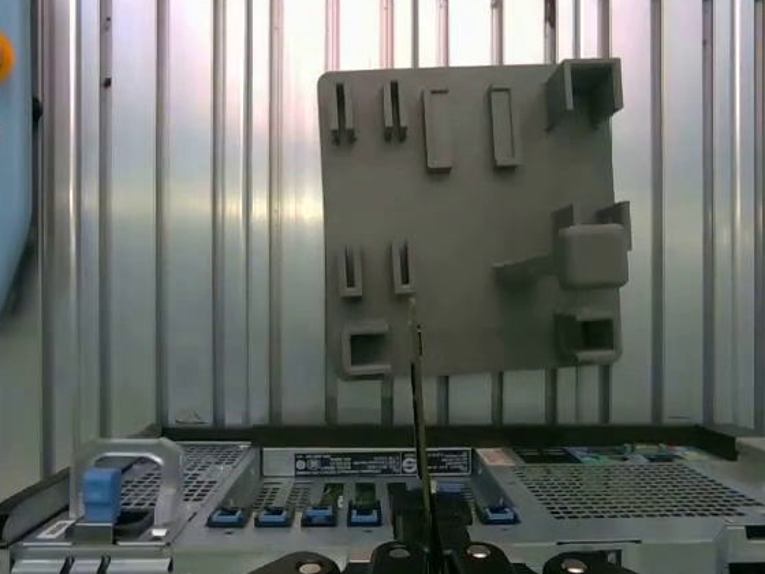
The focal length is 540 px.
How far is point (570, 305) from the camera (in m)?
0.385
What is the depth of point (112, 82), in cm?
37.9
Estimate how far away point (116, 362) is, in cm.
37.8
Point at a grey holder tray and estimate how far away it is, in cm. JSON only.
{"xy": [471, 204], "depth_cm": 38.1}
